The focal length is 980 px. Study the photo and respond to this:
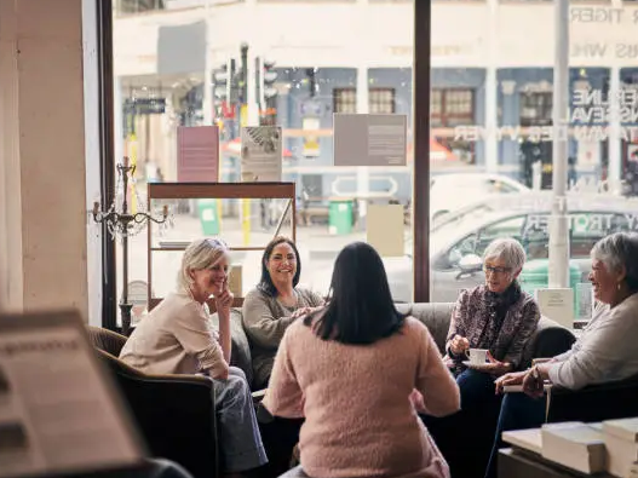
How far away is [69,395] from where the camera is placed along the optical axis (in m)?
1.52

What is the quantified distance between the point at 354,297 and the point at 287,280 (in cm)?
214

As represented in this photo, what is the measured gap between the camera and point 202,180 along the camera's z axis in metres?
5.69

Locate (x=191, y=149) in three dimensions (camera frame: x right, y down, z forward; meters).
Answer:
(-0.74, -0.52, 5.71)

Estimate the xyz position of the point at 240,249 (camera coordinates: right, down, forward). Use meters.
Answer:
(-0.45, 0.06, 5.58)

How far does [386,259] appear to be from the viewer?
228 inches

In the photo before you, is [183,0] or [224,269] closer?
[224,269]

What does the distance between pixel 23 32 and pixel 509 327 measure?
9.41 ft

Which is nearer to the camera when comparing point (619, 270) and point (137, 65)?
point (619, 270)

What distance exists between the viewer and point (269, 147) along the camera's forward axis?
5747 mm

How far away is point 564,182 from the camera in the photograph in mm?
5853

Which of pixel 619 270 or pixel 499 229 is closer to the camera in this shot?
pixel 619 270

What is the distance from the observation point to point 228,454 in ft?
13.7

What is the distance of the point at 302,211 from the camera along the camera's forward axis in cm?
573

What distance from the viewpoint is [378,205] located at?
579 centimetres

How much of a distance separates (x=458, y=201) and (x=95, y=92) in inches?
85.2

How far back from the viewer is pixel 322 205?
227 inches

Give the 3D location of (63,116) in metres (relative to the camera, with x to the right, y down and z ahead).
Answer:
(-1.32, -0.63, 5.10)

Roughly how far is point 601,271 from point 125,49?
3.04 m

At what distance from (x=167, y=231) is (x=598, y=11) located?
2.84m

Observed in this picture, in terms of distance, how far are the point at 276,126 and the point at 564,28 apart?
1.79 meters
